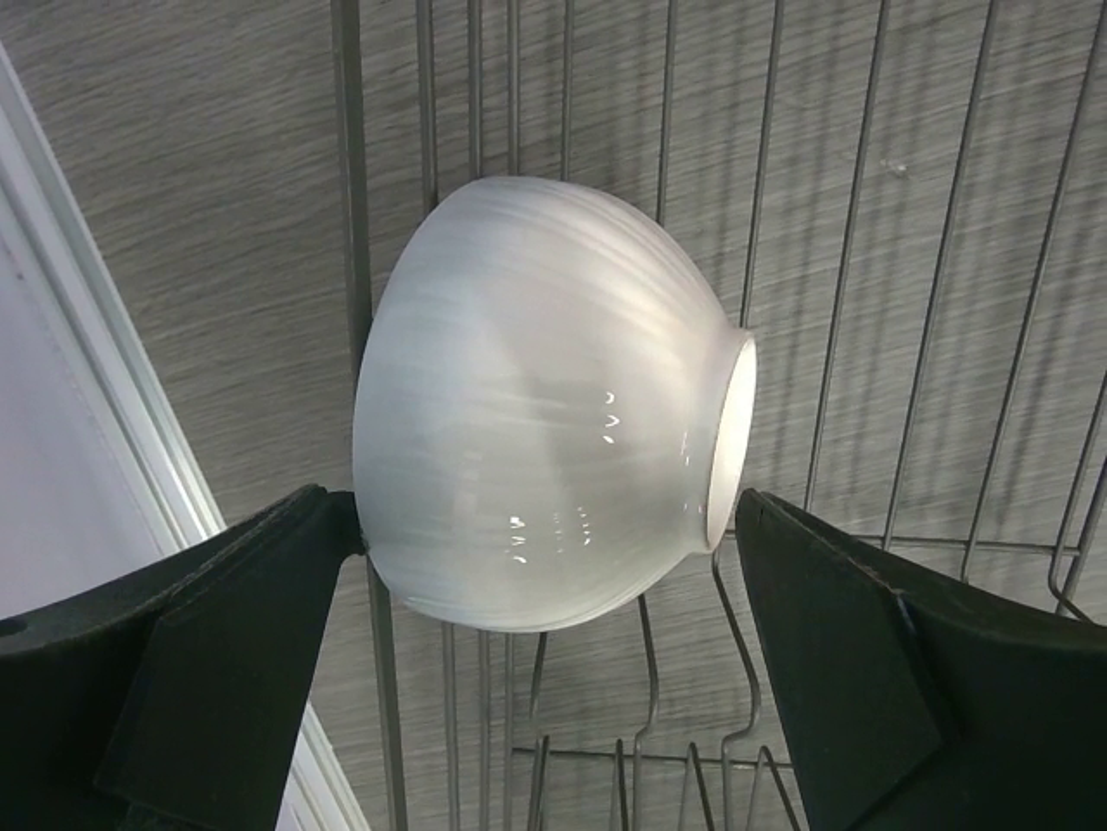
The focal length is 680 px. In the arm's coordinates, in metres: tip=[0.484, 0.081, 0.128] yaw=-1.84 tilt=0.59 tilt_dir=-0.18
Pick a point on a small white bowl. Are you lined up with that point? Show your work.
Small white bowl: pixel (556, 416)
Going straight down, the gripper lands at: (539, 502)
Offset right in the image ≈ 0.003 m
Offset up in the image ≈ 0.022 m
Image right, in the arm's axes = (cos(yaw), sin(yaw)) = (cos(-1.84), sin(-1.84)) = (-0.266, -0.964)
Image up, in the arm's axes = (-sin(yaw), cos(yaw)) = (0.964, -0.266)
Move = offset right × image right + offset up × image up = 0.003 × (-0.266, -0.964) + 0.022 × (0.964, -0.266) = (0.020, -0.009) m
New position = tip + move = (0.484, 0.081) + (0.020, -0.009) = (0.504, 0.072) m
Distance to move = √(0.020² + (-0.009)²) = 0.022 m
Lined up (within 0.02 m)? 0.022 ≥ 0.02, so no
